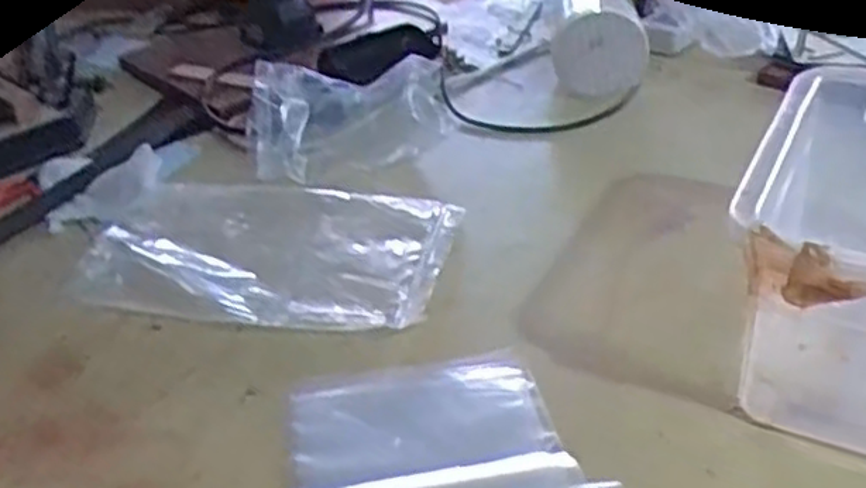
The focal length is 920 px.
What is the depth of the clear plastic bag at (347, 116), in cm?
79.1
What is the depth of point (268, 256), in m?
0.63
